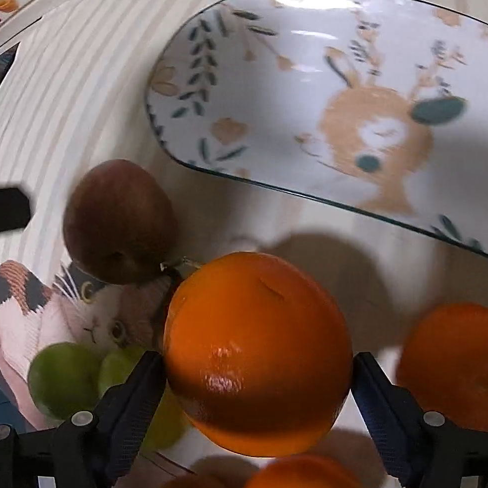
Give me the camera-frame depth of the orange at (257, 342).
approx. 8.9cm

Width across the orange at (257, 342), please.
approx. 6.3cm

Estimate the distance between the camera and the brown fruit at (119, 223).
approx. 13.1cm

